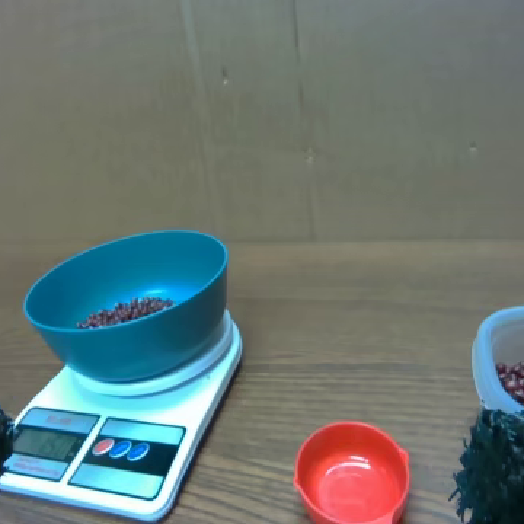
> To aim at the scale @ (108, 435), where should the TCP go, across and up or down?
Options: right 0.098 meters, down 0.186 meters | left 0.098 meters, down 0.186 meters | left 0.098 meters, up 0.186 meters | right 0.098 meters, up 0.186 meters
left 0.098 meters, down 0.186 meters
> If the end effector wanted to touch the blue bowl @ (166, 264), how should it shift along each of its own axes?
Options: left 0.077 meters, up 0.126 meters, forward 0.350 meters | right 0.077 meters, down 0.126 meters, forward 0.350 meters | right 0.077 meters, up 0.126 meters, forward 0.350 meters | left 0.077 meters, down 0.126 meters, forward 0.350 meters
left 0.077 meters, down 0.126 meters, forward 0.350 meters
